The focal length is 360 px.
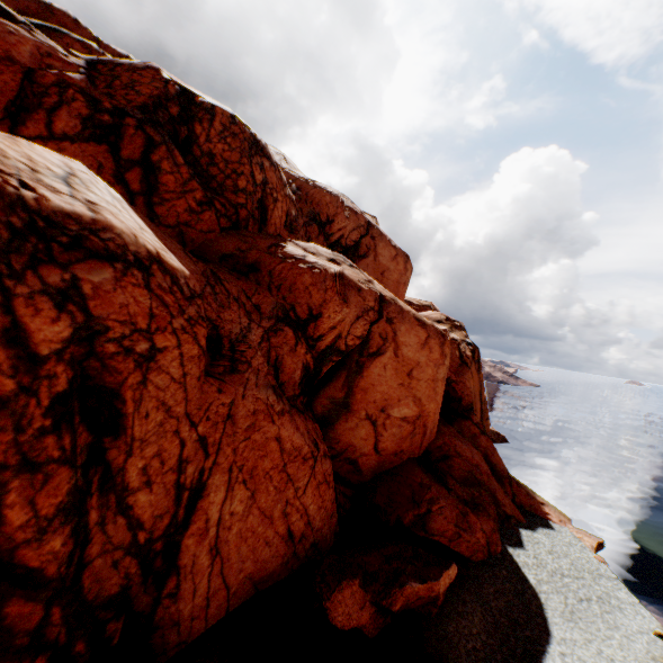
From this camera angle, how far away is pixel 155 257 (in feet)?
30.0

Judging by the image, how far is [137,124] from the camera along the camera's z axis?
1485 cm

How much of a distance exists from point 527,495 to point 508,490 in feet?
6.82

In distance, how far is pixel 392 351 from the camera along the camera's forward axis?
71.0 feet

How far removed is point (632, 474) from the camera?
43107 mm

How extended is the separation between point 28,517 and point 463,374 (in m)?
30.2

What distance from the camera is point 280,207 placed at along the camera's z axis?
22622mm

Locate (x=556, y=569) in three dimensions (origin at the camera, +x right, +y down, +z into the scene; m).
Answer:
(12.26, 12.94, 19.04)

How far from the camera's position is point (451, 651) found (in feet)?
38.7

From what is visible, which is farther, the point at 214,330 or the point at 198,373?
the point at 214,330

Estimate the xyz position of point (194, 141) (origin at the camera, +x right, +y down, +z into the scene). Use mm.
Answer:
(-6507, -9002, 17475)

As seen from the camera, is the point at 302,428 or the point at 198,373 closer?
the point at 198,373

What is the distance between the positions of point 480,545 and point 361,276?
1596 centimetres

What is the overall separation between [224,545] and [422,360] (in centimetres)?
1583

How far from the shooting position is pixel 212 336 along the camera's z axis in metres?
12.4

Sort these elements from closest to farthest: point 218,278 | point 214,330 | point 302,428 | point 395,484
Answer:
point 214,330 < point 218,278 < point 302,428 < point 395,484

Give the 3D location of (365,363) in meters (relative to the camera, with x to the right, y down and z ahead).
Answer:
(1.95, 1.84, 20.66)

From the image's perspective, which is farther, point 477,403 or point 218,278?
point 477,403

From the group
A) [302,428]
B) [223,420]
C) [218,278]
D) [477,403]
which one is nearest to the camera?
[223,420]

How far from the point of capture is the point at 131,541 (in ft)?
27.1

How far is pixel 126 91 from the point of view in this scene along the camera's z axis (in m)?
15.5

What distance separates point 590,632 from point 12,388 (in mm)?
22399

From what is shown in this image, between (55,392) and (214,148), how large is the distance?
15381mm
